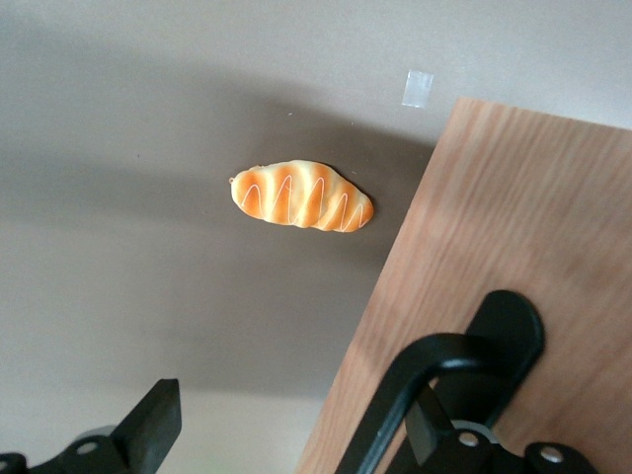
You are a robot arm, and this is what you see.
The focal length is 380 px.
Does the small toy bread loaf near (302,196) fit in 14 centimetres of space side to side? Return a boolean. true
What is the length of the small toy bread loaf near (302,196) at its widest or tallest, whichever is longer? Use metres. about 0.134 metres
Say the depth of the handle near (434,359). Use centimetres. about 12.3 centimetres
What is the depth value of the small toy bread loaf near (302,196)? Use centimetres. about 33.4 centimetres
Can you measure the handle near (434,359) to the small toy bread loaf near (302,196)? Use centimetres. about 23.1 centimetres
